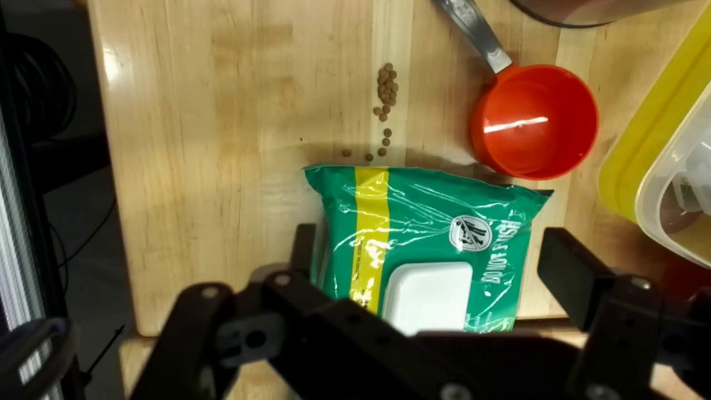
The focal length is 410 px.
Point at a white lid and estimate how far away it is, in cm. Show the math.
Position in the image: (431, 294)
Endpoints: (384, 299), (468, 297)
Size in the image = √((468 − 384)² + (299 − 297)²) = 84 px
True size ≈ 6.1 cm
Depth = focal length × true size / size in the image = 410 × 6.1 / 84 = 29.8 cm
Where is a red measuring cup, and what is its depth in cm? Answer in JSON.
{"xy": [535, 123], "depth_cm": 28.2}
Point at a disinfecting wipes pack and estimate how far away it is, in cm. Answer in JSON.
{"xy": [422, 205], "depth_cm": 26.8}
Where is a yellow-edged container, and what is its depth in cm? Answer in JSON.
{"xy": [639, 166], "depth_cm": 26.8}
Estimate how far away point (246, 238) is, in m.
0.305
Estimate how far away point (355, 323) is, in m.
0.090
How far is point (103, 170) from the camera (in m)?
1.176
